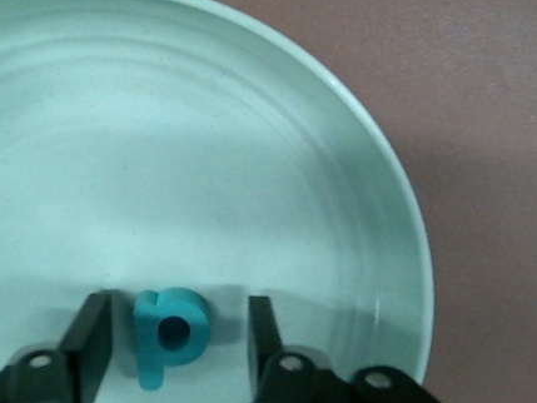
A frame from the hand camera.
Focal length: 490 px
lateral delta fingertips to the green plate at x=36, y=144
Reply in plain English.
The sideways correction needed to align the end effector with the green plate at x=36, y=144 is 0.043 m left.

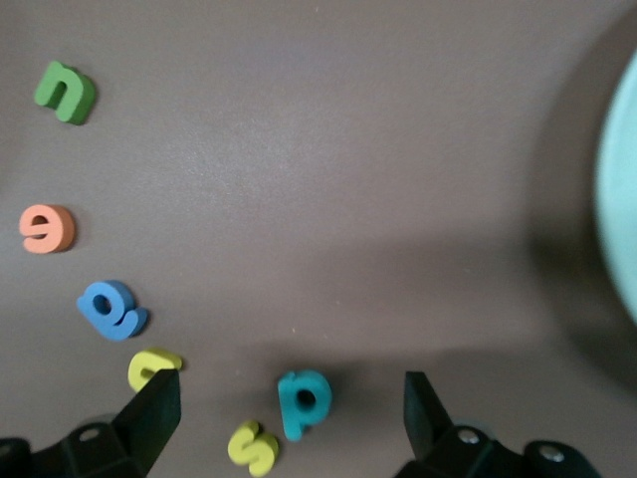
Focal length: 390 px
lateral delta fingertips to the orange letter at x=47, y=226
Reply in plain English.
The sideways correction needed to align the end effector with the orange letter at x=47, y=226 is 0.131 m left.

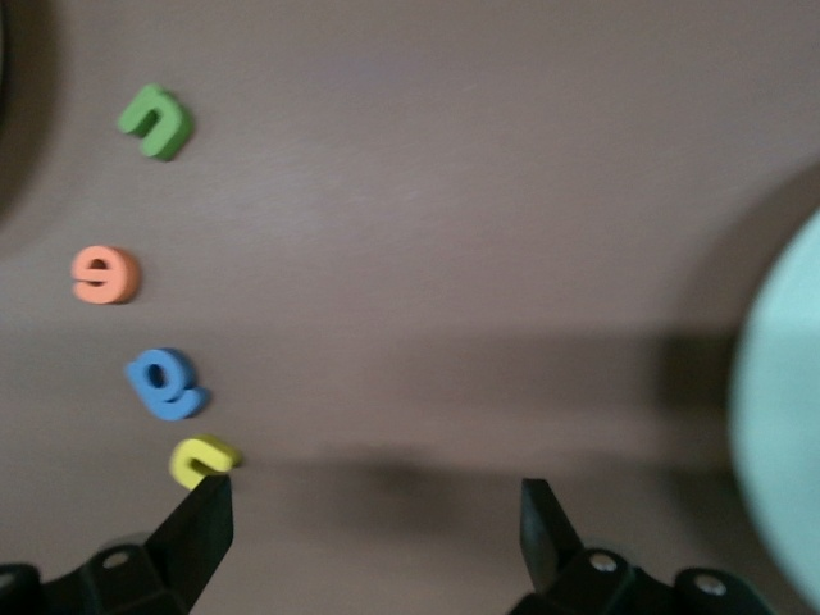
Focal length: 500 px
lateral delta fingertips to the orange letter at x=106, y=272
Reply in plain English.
The sideways correction needed to align the end effector with the orange letter at x=106, y=272 is 0.123 m left.

